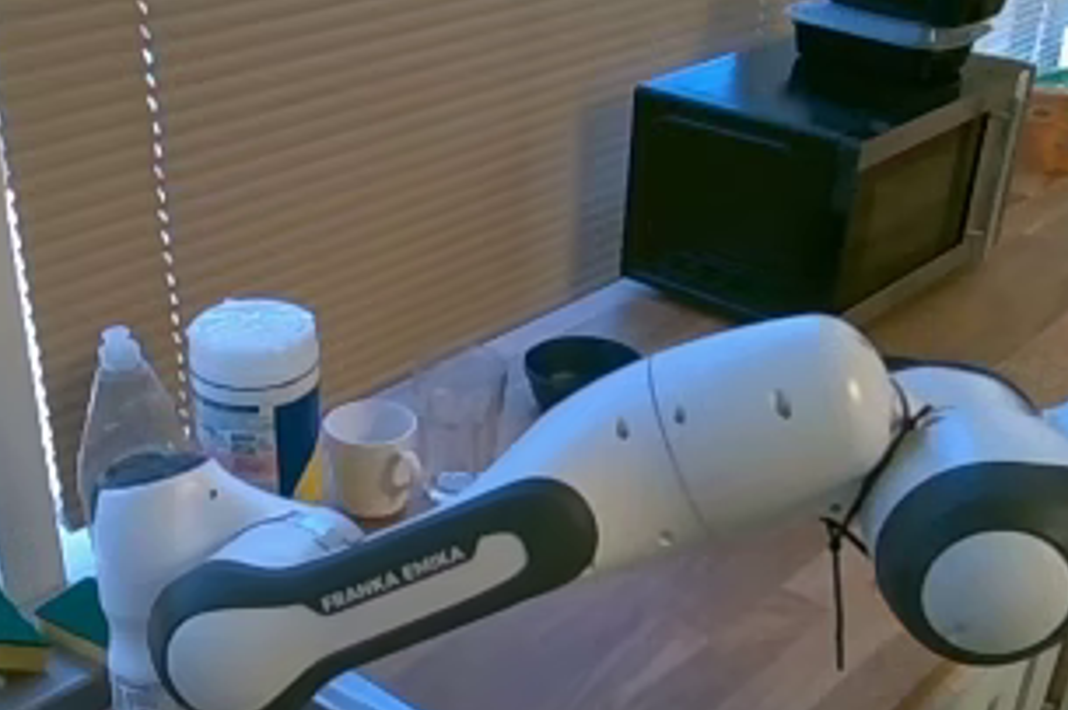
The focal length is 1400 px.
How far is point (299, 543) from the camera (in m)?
0.832
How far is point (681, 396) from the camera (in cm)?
74.1
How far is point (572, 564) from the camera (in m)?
0.739
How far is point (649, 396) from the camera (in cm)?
75.0
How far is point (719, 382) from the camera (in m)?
0.734
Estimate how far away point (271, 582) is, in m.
0.763
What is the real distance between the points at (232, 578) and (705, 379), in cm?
27.5
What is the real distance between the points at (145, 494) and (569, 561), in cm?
27.0
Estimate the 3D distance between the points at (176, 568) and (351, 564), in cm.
15.5
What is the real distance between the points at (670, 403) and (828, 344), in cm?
8.5
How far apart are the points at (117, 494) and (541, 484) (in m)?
0.276
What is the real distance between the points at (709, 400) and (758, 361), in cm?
3.2
